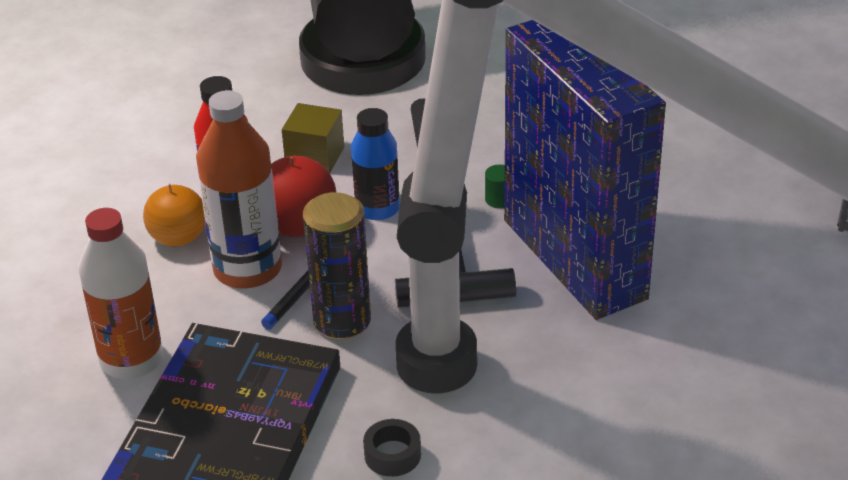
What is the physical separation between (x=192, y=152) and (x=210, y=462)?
459 mm

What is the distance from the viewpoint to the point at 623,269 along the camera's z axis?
1423 millimetres

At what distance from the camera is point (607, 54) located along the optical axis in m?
1.115

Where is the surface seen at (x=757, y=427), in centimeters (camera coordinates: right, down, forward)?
(28.2, 15.9, 134.1)

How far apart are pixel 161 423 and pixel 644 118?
0.479m

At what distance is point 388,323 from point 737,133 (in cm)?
45.1

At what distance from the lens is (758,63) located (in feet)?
5.770

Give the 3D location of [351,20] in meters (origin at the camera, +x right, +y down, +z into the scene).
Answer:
(-0.077, -0.232, 1.679)

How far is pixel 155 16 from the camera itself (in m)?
1.867

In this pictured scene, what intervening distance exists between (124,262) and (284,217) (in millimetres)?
213

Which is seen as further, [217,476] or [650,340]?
[650,340]

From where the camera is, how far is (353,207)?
4.491ft

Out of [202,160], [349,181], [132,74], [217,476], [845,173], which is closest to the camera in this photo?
[845,173]

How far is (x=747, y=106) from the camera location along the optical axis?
109.6 cm

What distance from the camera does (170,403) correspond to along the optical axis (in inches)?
53.18

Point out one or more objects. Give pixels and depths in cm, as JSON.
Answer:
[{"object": "bottle", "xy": [238, 197], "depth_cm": 142.4}, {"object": "box", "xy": [581, 167], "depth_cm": 137.2}]

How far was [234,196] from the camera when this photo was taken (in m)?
1.423

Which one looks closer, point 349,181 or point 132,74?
point 349,181
